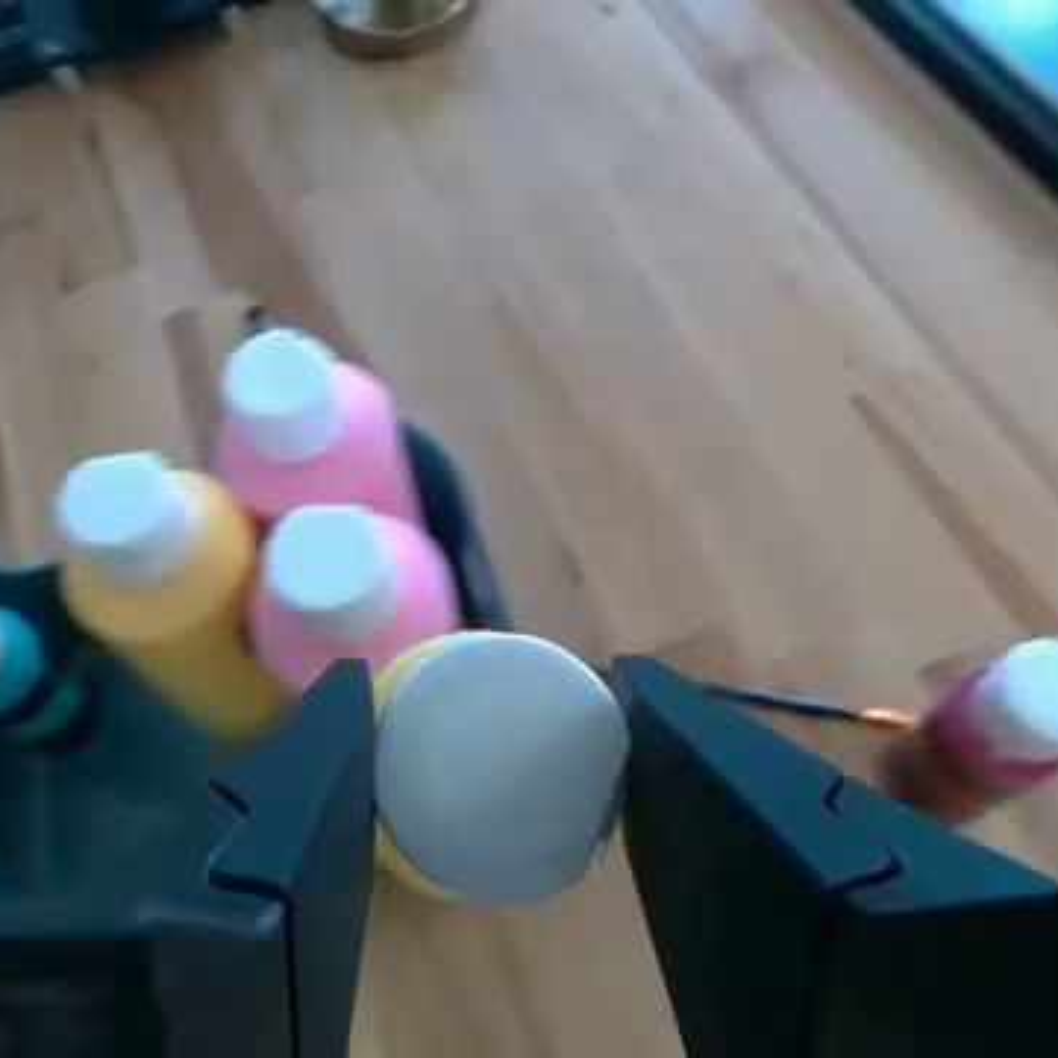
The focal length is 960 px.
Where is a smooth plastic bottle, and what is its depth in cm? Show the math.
Position in the image: (483, 771)
Endpoints: (501, 633), (501, 906)
Size in pixels = 906 − 633 = 273 px
True size ≈ 2.7 cm
Depth = focal length × true size / size in pixels = 960 × 2.7 / 273 = 9.5 cm
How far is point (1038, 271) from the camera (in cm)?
41.5
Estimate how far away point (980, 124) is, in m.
0.457
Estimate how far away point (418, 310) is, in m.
0.451
